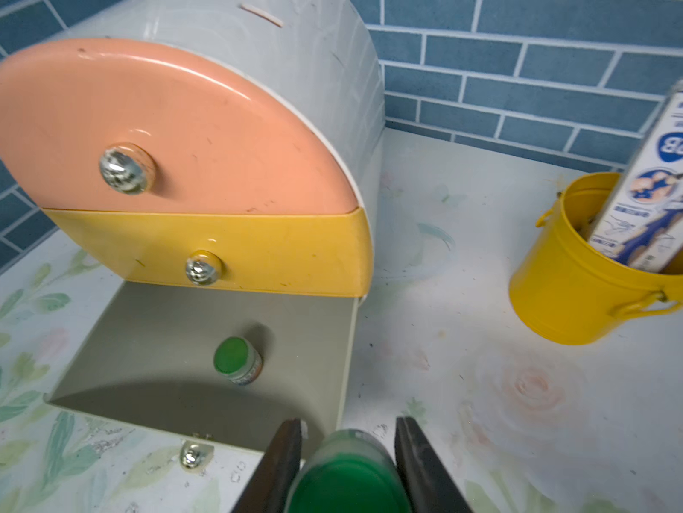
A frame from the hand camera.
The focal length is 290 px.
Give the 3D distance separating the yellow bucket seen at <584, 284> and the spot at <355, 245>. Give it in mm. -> 184 mm
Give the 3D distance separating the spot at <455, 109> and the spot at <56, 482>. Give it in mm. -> 639 mm
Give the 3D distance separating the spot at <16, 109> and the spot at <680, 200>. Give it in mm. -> 373 mm
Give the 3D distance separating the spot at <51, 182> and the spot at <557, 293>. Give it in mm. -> 372 mm
